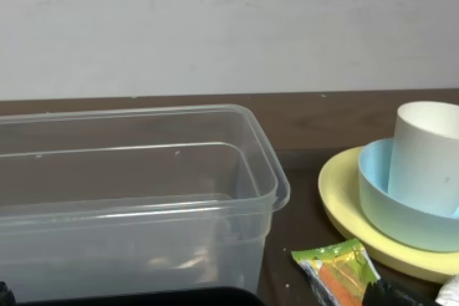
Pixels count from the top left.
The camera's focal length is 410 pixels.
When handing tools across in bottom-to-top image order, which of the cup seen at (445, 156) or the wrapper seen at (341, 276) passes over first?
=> the wrapper
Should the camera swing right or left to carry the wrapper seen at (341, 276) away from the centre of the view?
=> left
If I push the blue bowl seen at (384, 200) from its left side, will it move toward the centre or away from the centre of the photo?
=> away from the centre
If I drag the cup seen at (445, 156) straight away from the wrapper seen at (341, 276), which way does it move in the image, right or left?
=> right
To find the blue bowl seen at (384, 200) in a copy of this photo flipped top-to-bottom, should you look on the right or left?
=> right
